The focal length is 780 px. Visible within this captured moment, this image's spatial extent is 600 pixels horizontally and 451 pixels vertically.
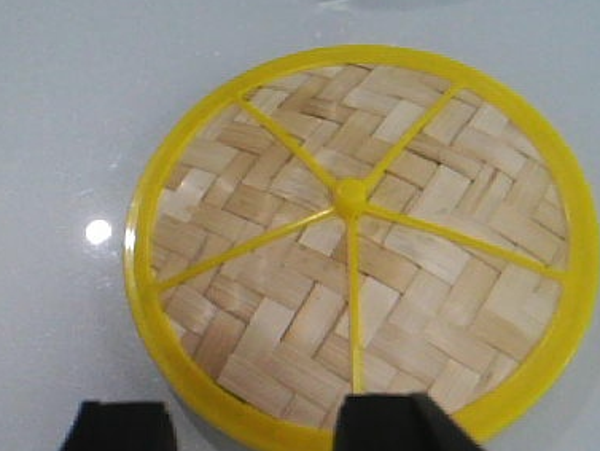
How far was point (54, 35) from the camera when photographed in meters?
0.463

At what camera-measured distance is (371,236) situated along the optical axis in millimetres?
347

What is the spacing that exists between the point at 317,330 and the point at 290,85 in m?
0.138

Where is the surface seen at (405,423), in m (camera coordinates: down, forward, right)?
(0.025, 0.100, 0.013)

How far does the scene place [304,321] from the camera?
337 millimetres

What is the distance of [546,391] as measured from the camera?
334 mm

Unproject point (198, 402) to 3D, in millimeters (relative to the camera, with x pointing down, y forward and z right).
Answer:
(76, 335, -44)

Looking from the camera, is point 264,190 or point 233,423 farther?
point 264,190

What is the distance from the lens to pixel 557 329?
344 millimetres

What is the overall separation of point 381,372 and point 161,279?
10.9 centimetres

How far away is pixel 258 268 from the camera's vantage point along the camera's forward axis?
0.348m

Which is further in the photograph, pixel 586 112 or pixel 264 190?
pixel 586 112

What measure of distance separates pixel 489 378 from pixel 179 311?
5.37 inches

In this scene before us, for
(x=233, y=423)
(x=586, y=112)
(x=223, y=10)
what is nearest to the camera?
(x=233, y=423)

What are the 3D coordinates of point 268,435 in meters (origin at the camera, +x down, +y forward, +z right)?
(0.088, 0.328, -0.013)

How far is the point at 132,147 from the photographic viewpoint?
0.423 metres

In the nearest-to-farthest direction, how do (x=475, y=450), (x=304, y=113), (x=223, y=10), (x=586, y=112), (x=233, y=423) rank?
(x=475, y=450) → (x=233, y=423) → (x=304, y=113) → (x=586, y=112) → (x=223, y=10)

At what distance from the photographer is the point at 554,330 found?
0.344 m

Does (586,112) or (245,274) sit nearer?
(245,274)

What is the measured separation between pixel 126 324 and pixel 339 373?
0.111 m

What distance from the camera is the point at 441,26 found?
0.452m

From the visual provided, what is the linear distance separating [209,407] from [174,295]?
0.054 m

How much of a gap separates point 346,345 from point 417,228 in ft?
0.201
